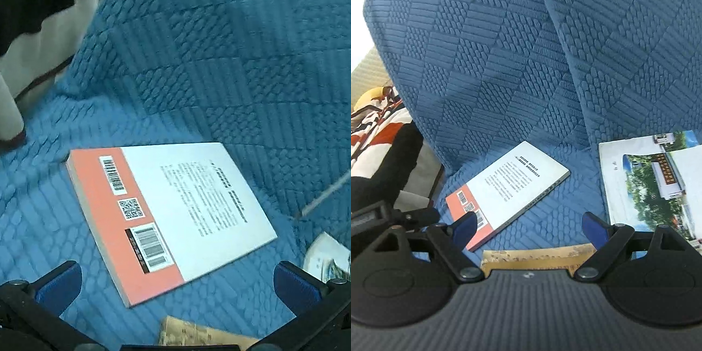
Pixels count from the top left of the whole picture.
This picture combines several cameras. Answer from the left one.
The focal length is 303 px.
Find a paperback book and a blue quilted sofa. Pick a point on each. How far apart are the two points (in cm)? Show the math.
Paperback book: pixel (172, 213), depth ≈ 29.6 cm
Blue quilted sofa: pixel (262, 55), depth ≈ 29.7 cm
Difference across the image ≈ 19.6 cm
Depth difference = 29.7 - 29.6 = 0.1 cm
Straight-line distance = sqrt(difference across the image^2 + depth difference^2) = sqrt(19.6^2 + 0.1^2) = 19.6 cm
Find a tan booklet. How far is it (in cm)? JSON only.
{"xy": [202, 333], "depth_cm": 24.1}
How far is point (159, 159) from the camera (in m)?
0.327
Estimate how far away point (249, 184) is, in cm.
40.7
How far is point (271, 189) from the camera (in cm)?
40.8
